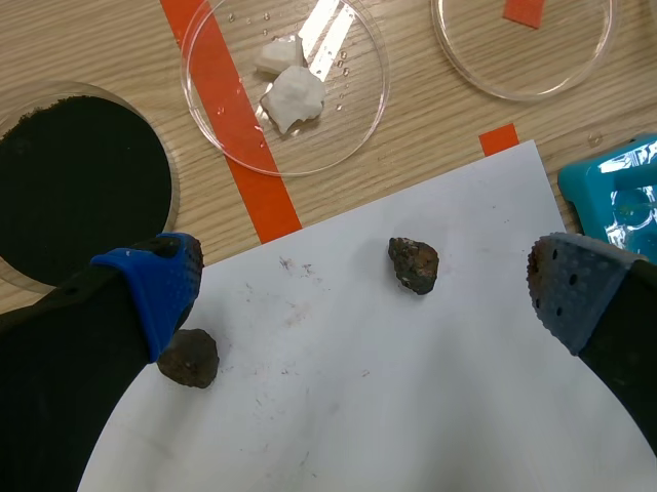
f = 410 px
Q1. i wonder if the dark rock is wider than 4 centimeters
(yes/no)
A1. no

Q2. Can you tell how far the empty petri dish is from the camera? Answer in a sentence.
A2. The depth is 19.9 centimeters.

